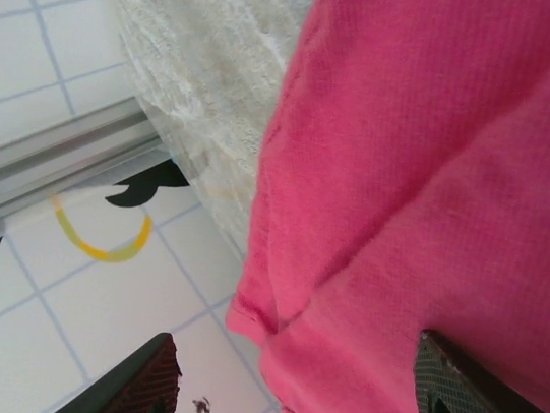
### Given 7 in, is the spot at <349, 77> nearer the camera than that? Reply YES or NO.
YES.

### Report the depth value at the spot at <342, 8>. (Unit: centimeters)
8.1 cm.

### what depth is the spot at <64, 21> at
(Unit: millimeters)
213 mm.

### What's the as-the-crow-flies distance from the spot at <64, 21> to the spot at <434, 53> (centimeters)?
21.1 cm.

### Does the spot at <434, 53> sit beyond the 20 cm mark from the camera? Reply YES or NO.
NO.

